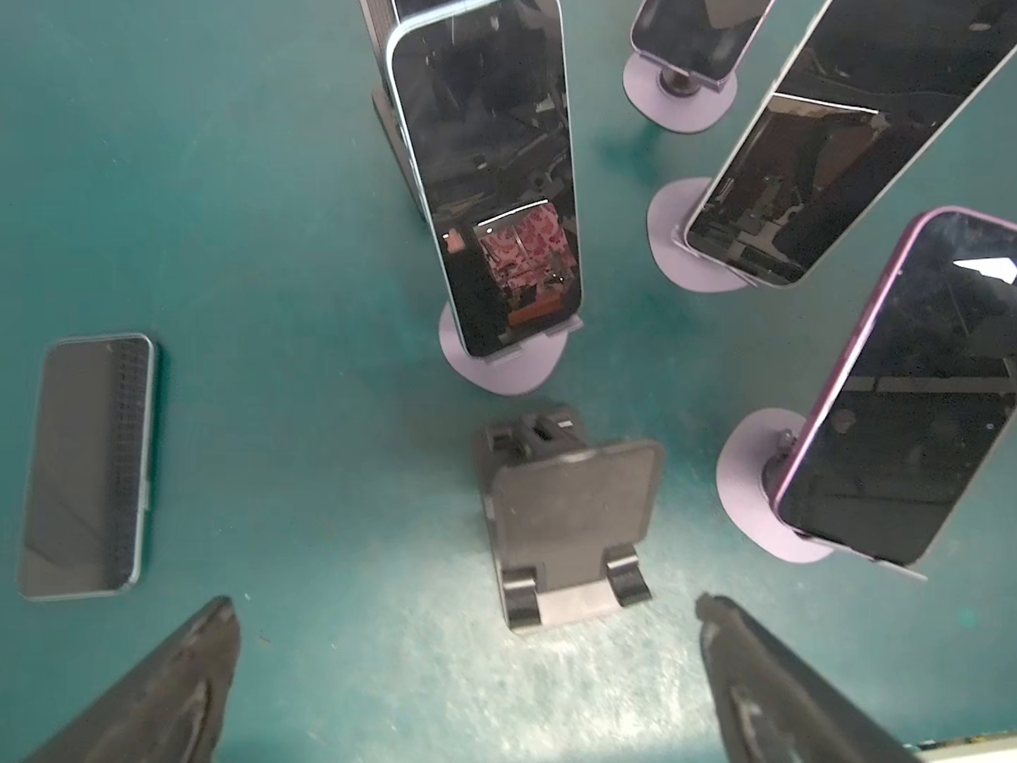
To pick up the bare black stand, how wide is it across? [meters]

0.072

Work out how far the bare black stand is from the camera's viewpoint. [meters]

0.199

